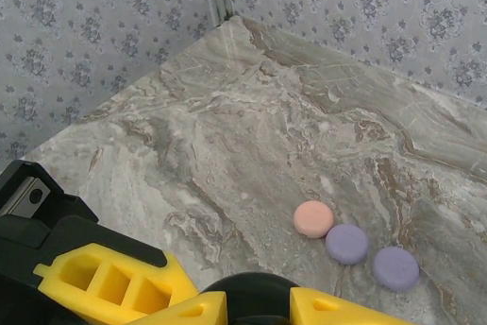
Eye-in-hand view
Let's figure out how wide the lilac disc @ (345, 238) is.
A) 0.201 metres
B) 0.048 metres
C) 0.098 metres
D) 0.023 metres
B) 0.048 metres
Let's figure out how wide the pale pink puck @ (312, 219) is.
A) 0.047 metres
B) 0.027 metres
A) 0.047 metres
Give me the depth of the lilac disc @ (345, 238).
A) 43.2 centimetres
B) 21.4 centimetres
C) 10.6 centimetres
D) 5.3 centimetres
A) 43.2 centimetres
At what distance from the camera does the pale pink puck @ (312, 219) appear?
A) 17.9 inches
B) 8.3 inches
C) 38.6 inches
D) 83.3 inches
A) 17.9 inches
